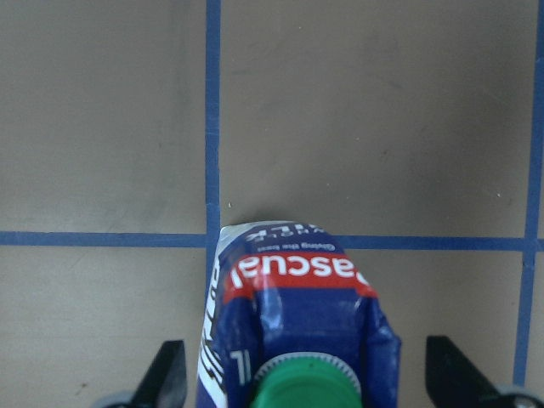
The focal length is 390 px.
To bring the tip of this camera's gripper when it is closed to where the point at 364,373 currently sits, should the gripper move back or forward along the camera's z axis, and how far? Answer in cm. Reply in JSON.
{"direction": "back", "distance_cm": 4.6}

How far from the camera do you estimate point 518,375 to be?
0.305m

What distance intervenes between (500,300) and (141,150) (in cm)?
29.0

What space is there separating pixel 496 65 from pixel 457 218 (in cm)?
11.4

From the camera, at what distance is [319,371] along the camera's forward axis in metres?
0.104

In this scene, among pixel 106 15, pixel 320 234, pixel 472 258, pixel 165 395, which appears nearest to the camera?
pixel 165 395

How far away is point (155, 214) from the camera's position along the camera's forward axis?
282 mm

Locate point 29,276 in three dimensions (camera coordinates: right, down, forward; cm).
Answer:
(-17.8, 5.4, 28.2)

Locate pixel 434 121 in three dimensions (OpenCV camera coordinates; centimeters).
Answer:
(11.5, -5.8, 28.5)

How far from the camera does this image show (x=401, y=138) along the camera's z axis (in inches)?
11.24

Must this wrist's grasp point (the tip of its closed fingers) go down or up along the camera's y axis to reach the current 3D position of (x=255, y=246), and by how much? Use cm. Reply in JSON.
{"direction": "up", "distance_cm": 4.4}

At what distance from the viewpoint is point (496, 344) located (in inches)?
11.88

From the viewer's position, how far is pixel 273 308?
11.5 centimetres

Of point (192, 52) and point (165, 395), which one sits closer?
point (165, 395)

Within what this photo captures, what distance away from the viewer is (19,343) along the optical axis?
285 mm

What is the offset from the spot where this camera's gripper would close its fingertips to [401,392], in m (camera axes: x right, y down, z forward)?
(0.085, 0.087, 0.142)

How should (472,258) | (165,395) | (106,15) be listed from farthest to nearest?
(472,258)
(106,15)
(165,395)

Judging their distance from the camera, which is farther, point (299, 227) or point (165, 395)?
point (299, 227)

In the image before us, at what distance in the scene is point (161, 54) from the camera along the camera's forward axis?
0.273 meters

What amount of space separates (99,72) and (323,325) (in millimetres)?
244

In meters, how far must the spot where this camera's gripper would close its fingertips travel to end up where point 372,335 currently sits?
0.053

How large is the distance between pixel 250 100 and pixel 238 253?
16.1 cm

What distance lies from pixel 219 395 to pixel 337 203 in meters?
0.183

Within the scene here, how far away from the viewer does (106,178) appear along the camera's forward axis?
0.278 meters

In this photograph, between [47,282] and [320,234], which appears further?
[47,282]

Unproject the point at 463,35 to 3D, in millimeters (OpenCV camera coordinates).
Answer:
(134, -119, 281)
